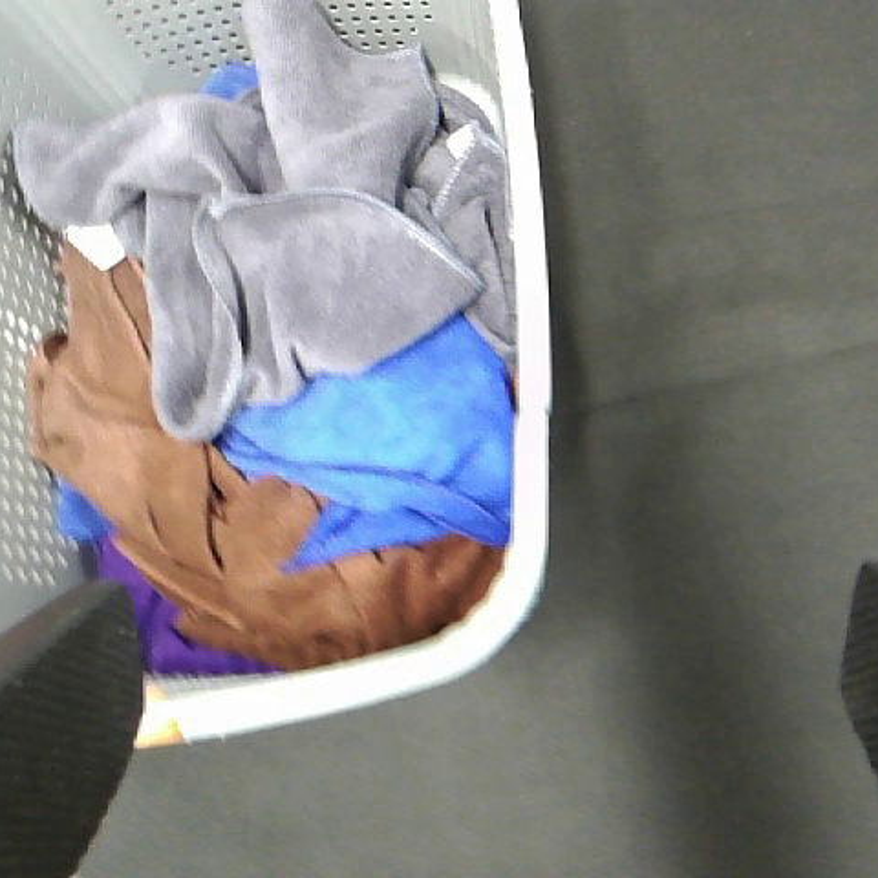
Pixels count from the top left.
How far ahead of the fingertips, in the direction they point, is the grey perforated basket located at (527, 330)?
214 mm

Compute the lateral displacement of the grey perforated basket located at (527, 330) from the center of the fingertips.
Right 18 mm

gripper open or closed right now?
It's open, with the two fingers well apart.

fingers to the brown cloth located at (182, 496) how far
351 mm

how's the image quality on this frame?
It's a bit soft and grainy, but the main items are easy to make out.

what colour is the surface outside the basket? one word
Grey

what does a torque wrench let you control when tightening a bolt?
The torque applied to it

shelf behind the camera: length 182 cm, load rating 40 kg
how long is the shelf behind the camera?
182 cm

